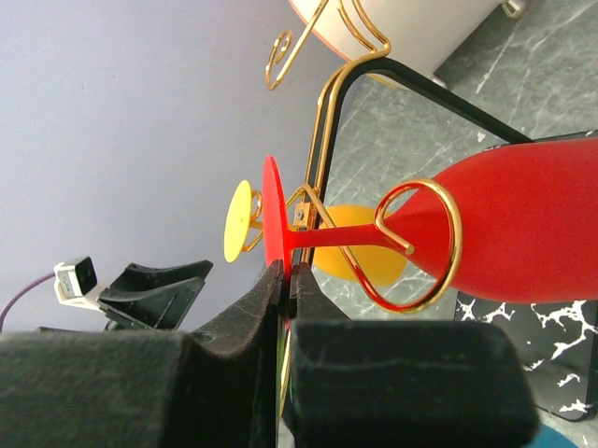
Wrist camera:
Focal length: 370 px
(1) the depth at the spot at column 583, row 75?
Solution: I'd estimate 14.7 inches.
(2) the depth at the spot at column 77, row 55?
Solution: I'd estimate 22.3 inches.
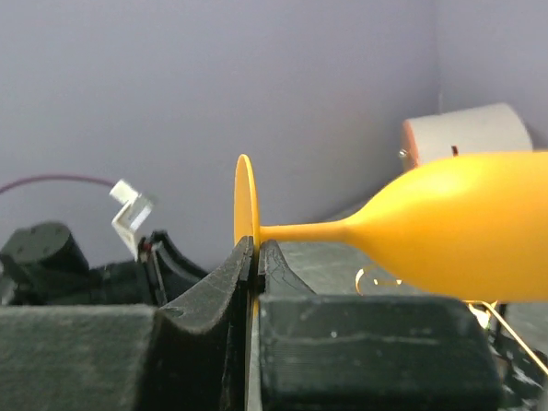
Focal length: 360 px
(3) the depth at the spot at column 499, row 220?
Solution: I'd estimate 6.1 inches.
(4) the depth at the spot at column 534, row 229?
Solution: I'd estimate 6.0 inches.
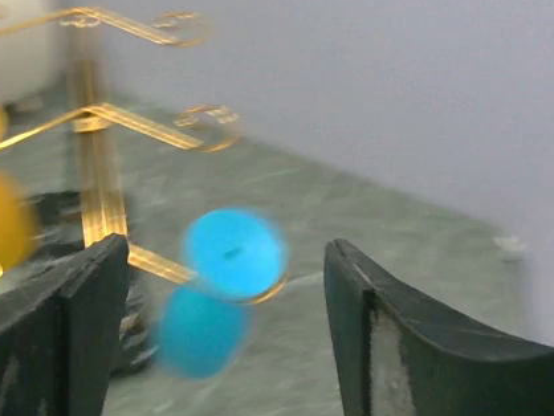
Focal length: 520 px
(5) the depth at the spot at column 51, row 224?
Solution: I'd estimate 26.1 inches.
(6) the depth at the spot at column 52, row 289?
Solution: I'd estimate 4.0 inches.
